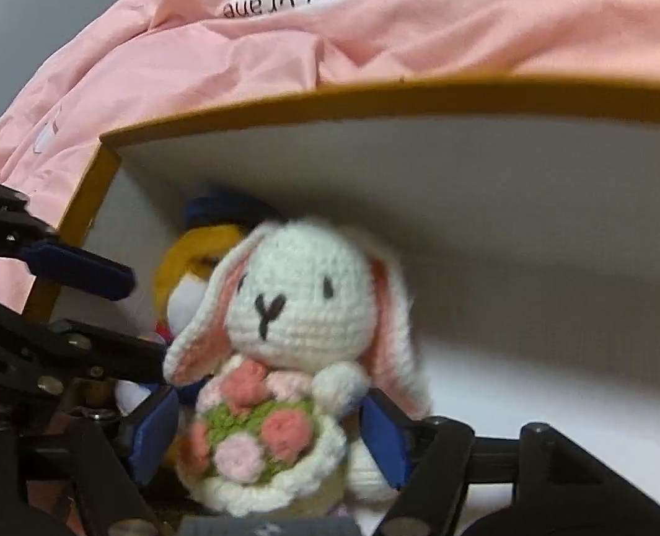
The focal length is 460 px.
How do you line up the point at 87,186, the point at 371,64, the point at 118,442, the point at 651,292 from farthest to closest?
1. the point at 371,64
2. the point at 87,186
3. the point at 651,292
4. the point at 118,442

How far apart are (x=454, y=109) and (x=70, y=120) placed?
355 millimetres

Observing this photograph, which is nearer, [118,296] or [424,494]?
[424,494]

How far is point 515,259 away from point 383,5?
217 mm

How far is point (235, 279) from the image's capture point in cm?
15.1

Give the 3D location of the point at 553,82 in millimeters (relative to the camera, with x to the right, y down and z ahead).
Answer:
(48, -39, 85)

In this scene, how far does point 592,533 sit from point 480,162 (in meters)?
0.100

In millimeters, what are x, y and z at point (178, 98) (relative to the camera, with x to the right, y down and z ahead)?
(-109, -127, 314)

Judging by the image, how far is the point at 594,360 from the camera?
15.6 centimetres

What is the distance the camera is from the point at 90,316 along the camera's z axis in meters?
0.201

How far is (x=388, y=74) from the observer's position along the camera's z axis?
0.909 feet

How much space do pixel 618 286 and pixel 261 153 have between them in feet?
0.480

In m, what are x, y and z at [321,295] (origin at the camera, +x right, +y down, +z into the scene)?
(-0.002, 0.009, 0.145)

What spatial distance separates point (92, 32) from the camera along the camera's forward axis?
445mm

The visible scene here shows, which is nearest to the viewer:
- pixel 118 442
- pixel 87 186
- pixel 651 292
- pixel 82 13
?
pixel 118 442

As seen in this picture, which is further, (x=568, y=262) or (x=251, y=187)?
(x=251, y=187)

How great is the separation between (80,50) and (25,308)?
408 millimetres

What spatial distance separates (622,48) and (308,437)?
0.271 meters

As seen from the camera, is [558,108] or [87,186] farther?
[87,186]

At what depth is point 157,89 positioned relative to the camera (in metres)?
0.321

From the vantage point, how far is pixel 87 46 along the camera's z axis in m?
0.434

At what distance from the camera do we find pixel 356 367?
0.144 m

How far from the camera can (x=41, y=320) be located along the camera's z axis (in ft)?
0.592
